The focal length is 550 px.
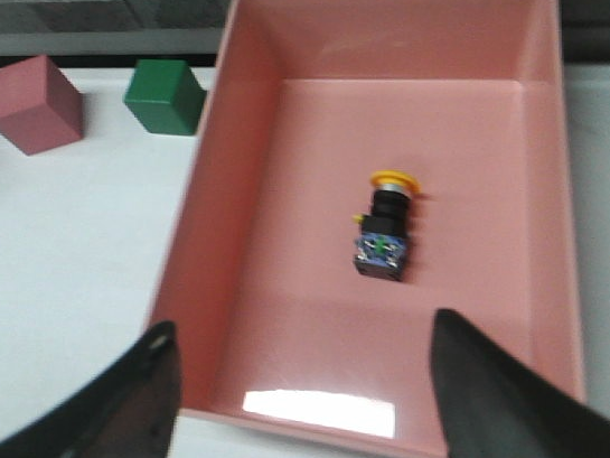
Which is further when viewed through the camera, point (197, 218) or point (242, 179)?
point (242, 179)

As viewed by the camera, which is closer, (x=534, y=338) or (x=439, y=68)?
(x=534, y=338)

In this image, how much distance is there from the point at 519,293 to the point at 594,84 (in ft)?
0.657

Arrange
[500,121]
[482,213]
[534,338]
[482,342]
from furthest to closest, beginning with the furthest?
[500,121] > [482,213] > [534,338] > [482,342]

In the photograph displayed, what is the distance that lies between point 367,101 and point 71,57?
0.329 metres

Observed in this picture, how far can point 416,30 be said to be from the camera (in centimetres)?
43.6

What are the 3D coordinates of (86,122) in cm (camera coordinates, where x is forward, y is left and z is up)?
(55.2, 22.0, 10.7)

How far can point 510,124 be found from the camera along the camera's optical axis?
45.4 cm

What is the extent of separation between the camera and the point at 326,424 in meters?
0.379

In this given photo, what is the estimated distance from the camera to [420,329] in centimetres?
39.4

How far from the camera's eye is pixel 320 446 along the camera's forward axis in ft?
1.228

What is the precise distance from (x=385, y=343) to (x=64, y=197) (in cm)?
32.7

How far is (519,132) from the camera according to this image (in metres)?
0.449

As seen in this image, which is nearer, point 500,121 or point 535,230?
point 535,230

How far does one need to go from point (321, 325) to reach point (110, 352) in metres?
0.172

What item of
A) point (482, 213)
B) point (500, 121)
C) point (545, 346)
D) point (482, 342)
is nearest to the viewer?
point (482, 342)

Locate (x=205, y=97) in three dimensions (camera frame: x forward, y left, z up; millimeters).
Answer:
(527, 96, 126)

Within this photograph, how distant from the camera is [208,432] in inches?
15.48

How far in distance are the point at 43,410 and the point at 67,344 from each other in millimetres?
51

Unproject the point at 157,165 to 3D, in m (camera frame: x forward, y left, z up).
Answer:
(0.512, 0.138, 0.060)

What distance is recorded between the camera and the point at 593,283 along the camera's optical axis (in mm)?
391

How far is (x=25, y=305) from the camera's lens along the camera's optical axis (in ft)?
1.566

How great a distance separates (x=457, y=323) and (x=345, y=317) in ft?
1.002
